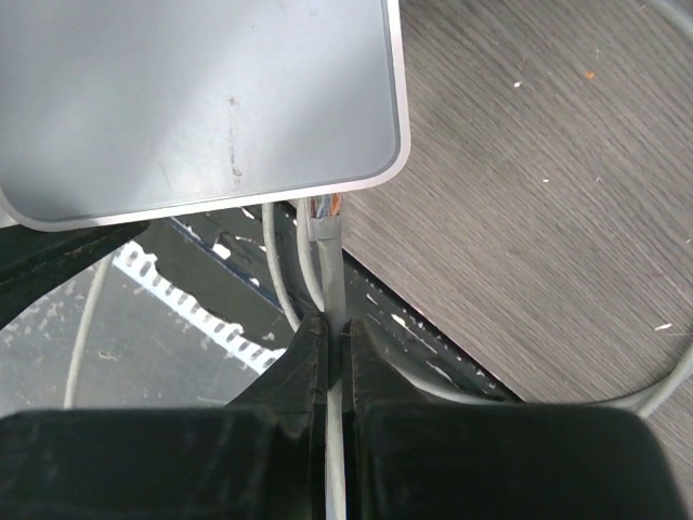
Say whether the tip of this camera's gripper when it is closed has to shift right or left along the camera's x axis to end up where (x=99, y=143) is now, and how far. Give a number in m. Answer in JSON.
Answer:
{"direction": "left", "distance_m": 0.055}

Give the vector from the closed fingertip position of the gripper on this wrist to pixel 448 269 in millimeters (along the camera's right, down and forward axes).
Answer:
(62, -15, 121)

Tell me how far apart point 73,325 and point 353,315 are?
9.34 inches

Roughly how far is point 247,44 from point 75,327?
1.164 feet

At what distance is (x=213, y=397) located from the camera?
0.379 metres

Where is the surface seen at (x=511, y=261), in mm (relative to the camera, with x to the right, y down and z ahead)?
(91, 1, 258)

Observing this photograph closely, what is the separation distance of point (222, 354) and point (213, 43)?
28.4 centimetres

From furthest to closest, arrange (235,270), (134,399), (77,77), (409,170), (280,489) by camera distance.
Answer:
(134,399), (235,270), (409,170), (77,77), (280,489)

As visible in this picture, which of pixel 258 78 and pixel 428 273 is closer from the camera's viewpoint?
pixel 258 78

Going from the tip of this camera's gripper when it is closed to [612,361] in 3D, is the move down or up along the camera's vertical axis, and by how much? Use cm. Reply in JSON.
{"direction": "down", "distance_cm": 4.0}

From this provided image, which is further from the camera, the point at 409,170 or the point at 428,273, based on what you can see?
the point at 428,273

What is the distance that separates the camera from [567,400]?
0.982 ft

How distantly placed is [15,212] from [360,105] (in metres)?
0.089

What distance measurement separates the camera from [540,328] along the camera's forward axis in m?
0.277

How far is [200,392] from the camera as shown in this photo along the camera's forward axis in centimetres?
38.0

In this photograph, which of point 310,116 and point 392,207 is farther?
point 392,207

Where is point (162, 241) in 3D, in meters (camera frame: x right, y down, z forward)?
(-0.120, -0.012, 0.306)

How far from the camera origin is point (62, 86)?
10.3 cm

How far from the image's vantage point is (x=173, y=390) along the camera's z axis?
0.388 metres

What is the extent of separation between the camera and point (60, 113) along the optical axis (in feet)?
0.346

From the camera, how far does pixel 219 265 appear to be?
12.03 inches

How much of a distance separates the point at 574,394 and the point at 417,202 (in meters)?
0.165

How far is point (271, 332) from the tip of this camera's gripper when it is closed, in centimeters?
18.5

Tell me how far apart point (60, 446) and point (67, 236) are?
9.9 centimetres

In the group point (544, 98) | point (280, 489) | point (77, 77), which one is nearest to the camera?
point (280, 489)

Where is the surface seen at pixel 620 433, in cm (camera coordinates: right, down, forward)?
(2.0, 1.2, 3.3)

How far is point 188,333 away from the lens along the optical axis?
1.140ft
